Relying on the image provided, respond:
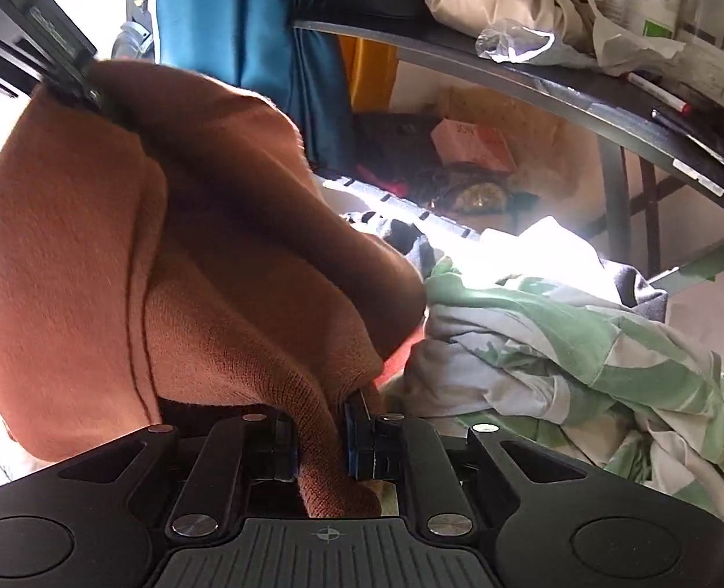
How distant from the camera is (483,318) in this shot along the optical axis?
21.9 cm

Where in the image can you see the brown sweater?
[112, 263]

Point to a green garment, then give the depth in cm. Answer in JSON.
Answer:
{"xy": [592, 355], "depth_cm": 18.8}

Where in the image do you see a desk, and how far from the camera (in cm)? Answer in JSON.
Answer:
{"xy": [546, 77], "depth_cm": 35.0}

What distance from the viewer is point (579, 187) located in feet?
2.755

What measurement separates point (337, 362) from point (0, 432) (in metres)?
0.333

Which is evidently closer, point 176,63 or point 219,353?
point 219,353

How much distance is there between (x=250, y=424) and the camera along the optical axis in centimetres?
8.8

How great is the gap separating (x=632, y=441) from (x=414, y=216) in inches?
14.86

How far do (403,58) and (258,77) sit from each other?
0.698ft

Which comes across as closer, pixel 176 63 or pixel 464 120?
pixel 176 63

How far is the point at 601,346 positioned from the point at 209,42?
0.601 m

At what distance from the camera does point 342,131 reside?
65.6 cm

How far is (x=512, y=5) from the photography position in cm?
36.2

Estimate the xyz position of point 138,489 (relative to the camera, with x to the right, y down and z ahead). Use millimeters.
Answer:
(-36, 33, 59)

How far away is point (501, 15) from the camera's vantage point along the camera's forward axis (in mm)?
371

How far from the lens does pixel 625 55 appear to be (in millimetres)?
402

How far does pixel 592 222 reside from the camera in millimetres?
868

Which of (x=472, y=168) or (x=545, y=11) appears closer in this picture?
(x=545, y=11)

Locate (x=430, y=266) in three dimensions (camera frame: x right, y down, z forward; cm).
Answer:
(6.6, -2.6, 41.1)
